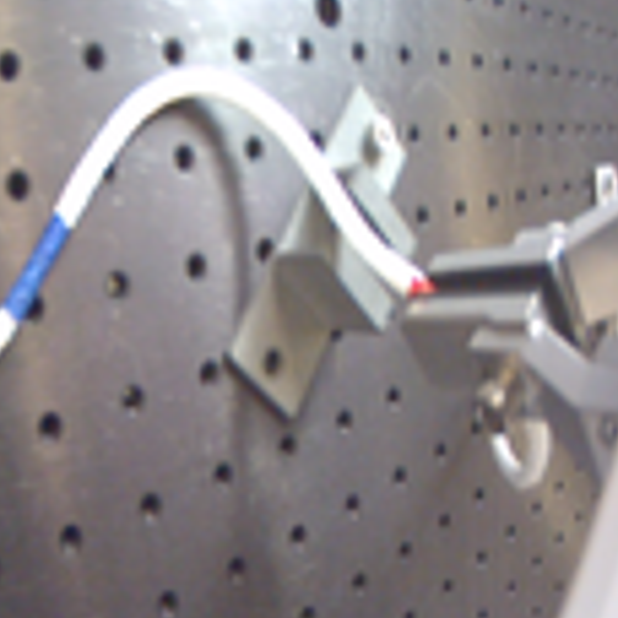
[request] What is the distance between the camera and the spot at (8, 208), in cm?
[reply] 13.6
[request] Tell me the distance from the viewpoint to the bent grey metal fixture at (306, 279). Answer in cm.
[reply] 17.9
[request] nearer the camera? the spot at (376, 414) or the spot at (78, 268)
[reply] spot at (78, 268)
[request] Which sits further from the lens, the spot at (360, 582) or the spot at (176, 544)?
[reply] spot at (360, 582)
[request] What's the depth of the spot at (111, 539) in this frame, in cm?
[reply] 15.4
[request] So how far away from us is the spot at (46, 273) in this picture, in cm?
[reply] 13.9
